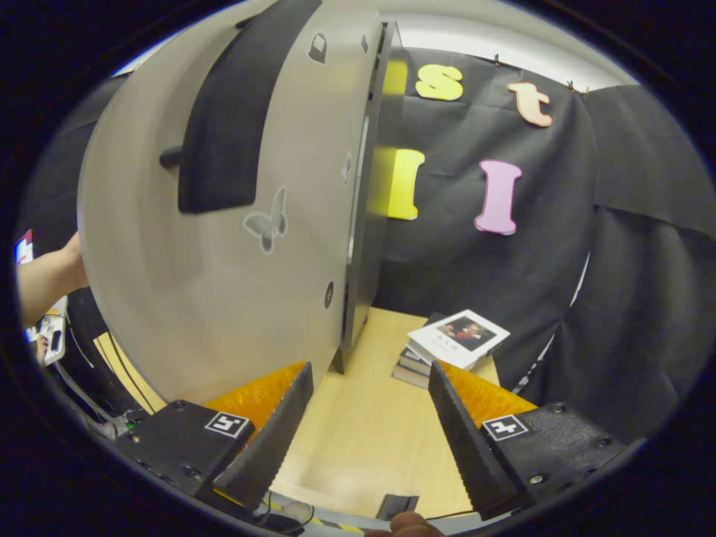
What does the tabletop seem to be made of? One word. Wood
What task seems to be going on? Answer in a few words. Possibly handling books
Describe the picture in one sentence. A fisheye view shows a two-fingered gripper over a light wooden table with a stack of books, a large pale panel with butterfly decorations on the left, and colorful letters on a black curtain behind.
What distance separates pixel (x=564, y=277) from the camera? Pixel (x=564, y=277) has a depth from the camera of 660 millimeters.
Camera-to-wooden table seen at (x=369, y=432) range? The range from the camera to the wooden table seen at (x=369, y=432) is 349 millimeters.
